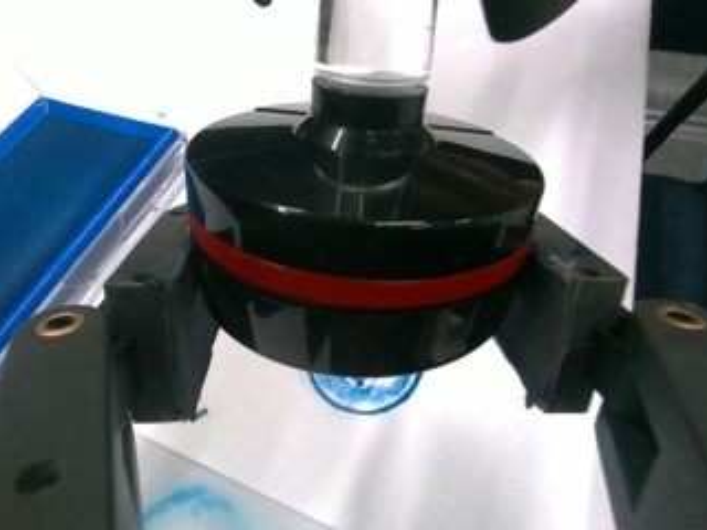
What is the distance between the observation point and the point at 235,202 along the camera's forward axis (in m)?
0.059

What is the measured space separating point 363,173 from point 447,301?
0.78 inches

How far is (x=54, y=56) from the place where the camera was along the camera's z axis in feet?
0.921

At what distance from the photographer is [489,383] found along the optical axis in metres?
0.159

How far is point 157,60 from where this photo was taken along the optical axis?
0.891 feet

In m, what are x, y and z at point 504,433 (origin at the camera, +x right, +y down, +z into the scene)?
(0.046, 0.052, 0.150)

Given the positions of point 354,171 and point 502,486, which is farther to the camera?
point 502,486

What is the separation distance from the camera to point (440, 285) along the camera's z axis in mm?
61

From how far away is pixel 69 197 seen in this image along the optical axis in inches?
7.69

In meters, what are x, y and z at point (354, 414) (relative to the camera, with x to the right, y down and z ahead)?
(0.000, 0.048, 0.155)

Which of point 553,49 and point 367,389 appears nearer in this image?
point 367,389

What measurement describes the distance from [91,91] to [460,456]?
26.2 centimetres

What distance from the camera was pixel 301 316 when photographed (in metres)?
0.062

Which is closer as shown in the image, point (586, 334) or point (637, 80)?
point (586, 334)

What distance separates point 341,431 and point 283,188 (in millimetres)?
111

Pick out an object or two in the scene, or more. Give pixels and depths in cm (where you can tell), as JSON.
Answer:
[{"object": "stamp", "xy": [363, 266], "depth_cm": 5.7}, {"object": "clear handle", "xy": [376, 43]}]

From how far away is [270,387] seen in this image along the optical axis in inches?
6.34

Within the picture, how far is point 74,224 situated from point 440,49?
0.204 meters
